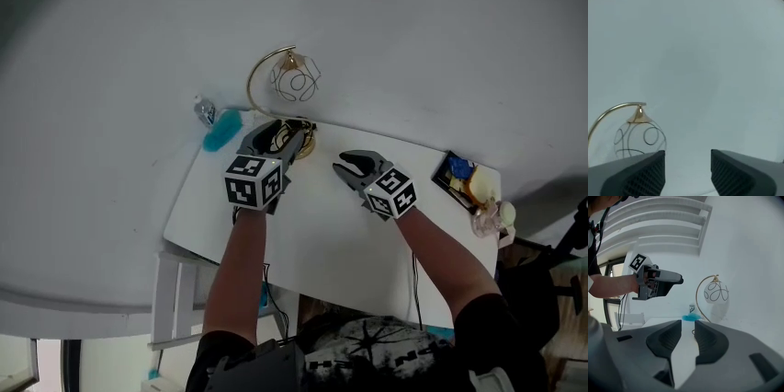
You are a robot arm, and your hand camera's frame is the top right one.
> Is the lamp seen at (632, 136) located more distant from the camera compared to pixel (701, 52)? Write 1 for yes and 0 for no.
0
> Which of pixel (626, 39) and pixel (741, 110) is the camera farther from?
pixel (741, 110)
> Is pixel (744, 9) more remote from the camera than pixel (635, 44)? Write 1 for yes and 0 for no.
1
> Find the distance between pixel (689, 181) and the camera. Use m.
0.380 meters
> I need to know if pixel (637, 101) is closer than 0.25 meters to the camera. Write 1 for yes and 0 for no.
0
> Work out how far pixel (689, 181) is from the lamp seen at (632, 136). Use m.
0.283 meters
